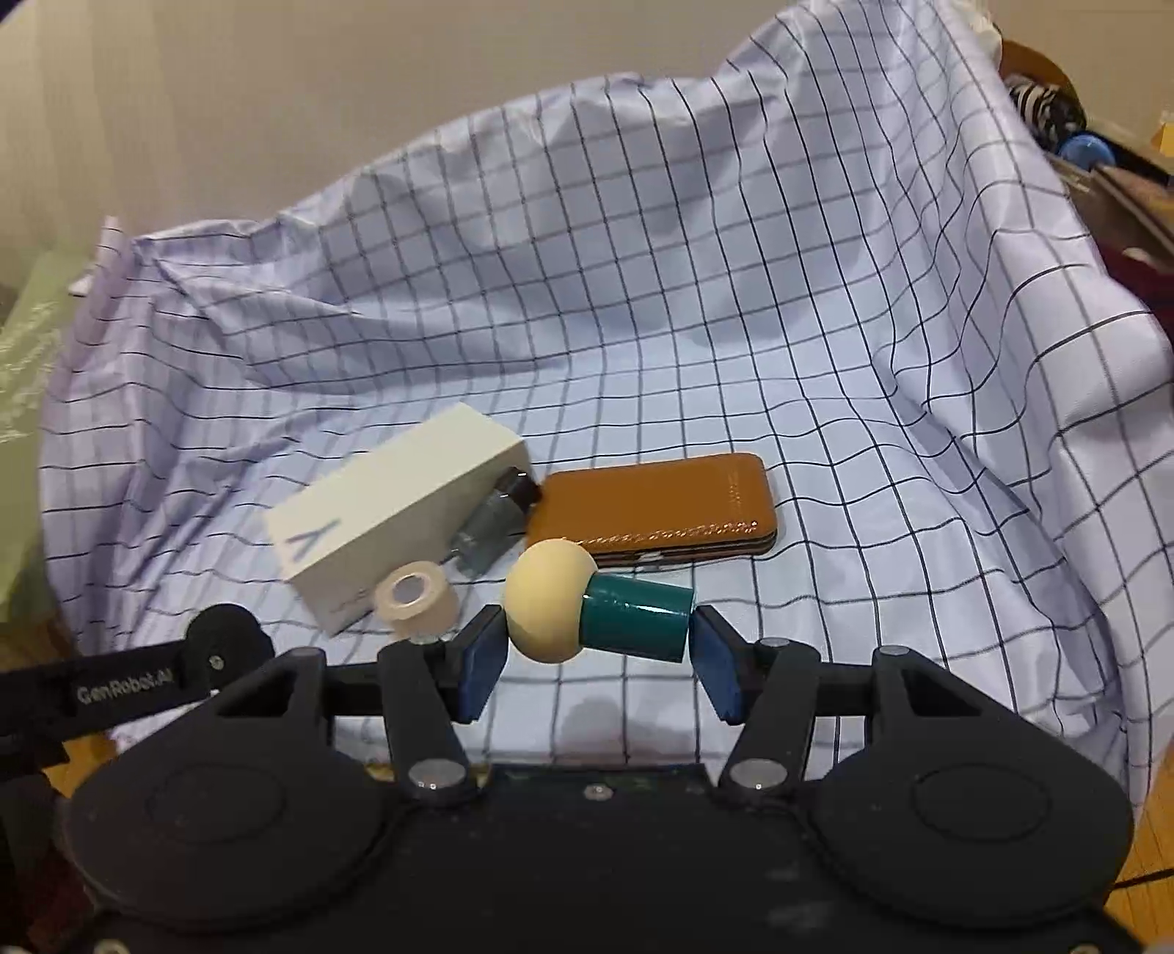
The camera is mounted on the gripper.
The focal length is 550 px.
**Which word should not go in the gap of 'in real life, the brown case at (698, 508) is ___ than the small dark bottle at (486, 534)', smaller or bigger?**
Smaller.

**Which of the brown case at (698, 508) or the teal handle would leave less free room in a box after being packed?**
The brown case.

